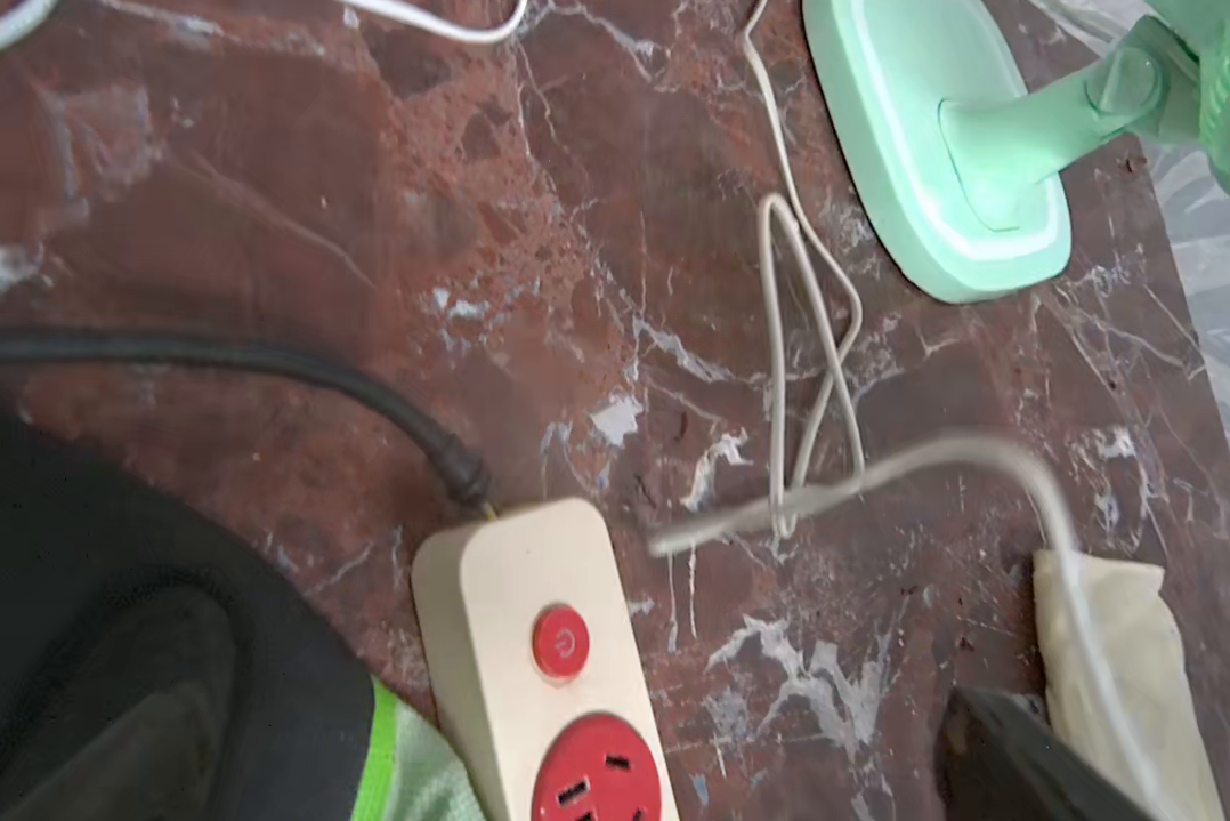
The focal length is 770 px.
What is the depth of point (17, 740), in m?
0.141
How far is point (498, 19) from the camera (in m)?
0.280
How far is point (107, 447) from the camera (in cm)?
17.4
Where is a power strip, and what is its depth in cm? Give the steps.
Position in the image: (534, 661)
Edge pixels: (475, 784), (659, 738)
Apparent size = √((659 - 475)² + (784 - 738)²) = 190 px
Real size ≈ 4.8 cm
Distance from the camera = focal length · real size / apparent size = 770 · 4.8 / 190 = 19.5 cm
